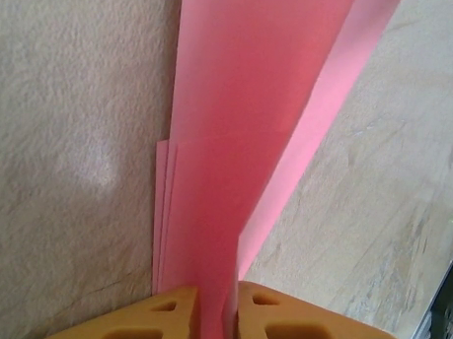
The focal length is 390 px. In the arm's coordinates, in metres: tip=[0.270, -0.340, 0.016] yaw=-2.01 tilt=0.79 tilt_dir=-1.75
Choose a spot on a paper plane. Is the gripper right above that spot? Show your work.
Paper plane: at (270, 72)
Where the gripper would land: (200, 291)
Offset right in the image ≈ 0.017 m
Offset up in the image ≈ 0.053 m
Image right, in the arm's axes = (cos(yaw), sin(yaw)) = (cos(-2.01), sin(-2.01)) = (-0.425, -0.905)
Image up, in the arm's axes = (-sin(yaw), cos(yaw)) = (0.905, -0.425)
Move = offset right × image right + offset up × image up = 0.017 × (-0.425, -0.905) + 0.053 × (0.905, -0.425) = (0.041, -0.038) m
Target = tip + move = (0.270, -0.340) + (0.041, -0.038) = (0.311, -0.378) m
Length of the move = √(0.041² + (-0.038)²) = 0.056 m
Lined up (within 0.02 m)? 0.056 ≥ 0.02, so no
